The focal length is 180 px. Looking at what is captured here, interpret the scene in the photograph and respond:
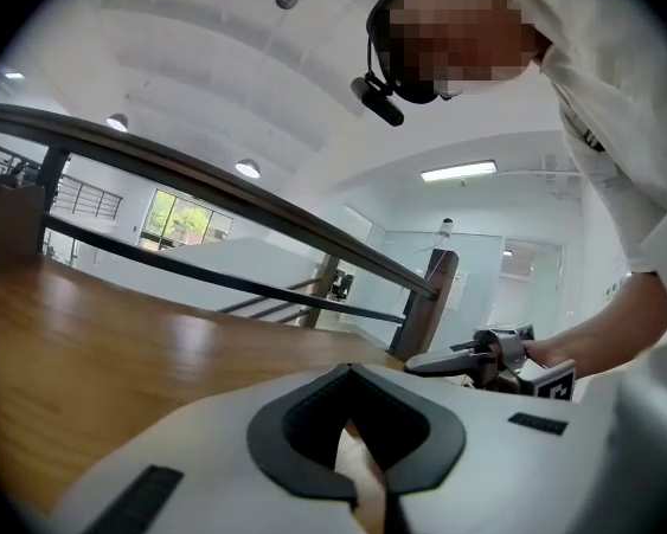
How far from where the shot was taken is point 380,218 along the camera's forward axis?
3.816 metres

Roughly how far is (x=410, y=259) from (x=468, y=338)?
1717mm

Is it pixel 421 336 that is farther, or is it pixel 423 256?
pixel 423 256

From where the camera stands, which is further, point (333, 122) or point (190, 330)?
point (333, 122)

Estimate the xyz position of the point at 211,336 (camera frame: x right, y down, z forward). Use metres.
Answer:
(-0.206, 0.114, 0.259)

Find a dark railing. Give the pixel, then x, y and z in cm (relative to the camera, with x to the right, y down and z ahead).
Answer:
[242, 197], at (-21.6, -16.5, 38.9)

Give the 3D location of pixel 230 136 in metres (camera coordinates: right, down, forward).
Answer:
(-2.204, -2.753, 3.088)

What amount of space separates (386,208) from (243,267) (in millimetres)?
3156

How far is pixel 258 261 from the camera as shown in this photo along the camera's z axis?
1813 millimetres

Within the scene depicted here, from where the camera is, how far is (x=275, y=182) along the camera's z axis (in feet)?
12.982

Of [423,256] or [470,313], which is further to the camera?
[423,256]

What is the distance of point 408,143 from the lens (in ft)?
4.600

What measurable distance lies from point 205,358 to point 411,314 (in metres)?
1.140

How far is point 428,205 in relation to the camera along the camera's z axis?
301.0 centimetres

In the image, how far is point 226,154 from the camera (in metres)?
3.388

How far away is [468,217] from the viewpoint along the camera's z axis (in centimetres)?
248.8

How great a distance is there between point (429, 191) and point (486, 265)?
5.645ft

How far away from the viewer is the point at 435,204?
114.81 inches
